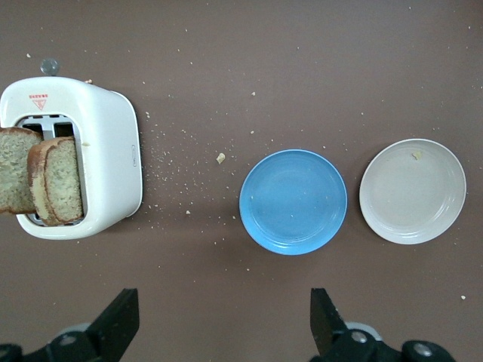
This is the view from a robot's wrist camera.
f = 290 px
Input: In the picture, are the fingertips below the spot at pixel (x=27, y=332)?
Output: Nope
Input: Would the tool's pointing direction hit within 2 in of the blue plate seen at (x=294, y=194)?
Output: Nope
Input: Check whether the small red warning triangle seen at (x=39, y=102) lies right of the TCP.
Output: Nope
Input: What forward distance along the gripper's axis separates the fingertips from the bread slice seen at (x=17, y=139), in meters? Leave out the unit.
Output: 0.203
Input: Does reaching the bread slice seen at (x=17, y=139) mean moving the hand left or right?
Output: left
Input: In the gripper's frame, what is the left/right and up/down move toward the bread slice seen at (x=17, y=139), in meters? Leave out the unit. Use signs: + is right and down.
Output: -0.270, -0.100
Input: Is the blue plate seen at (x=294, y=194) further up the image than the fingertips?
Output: Yep
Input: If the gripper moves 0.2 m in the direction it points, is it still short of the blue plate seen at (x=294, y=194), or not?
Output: Yep
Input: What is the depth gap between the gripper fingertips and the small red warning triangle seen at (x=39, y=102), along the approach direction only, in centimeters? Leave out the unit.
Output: 22.6
